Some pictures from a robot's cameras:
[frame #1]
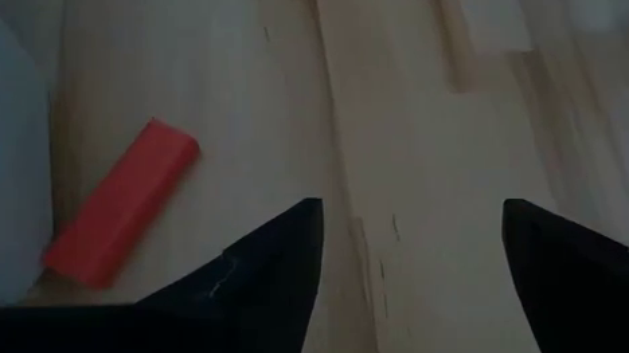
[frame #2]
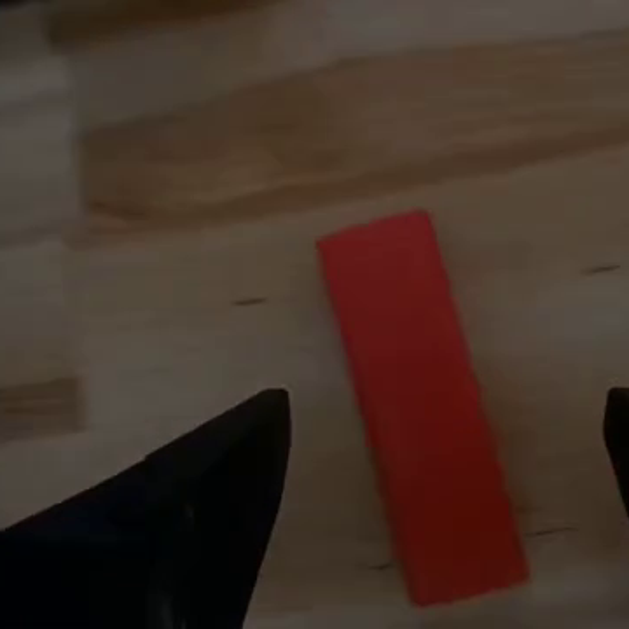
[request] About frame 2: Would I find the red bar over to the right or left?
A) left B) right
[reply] B
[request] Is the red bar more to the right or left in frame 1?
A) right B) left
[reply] B
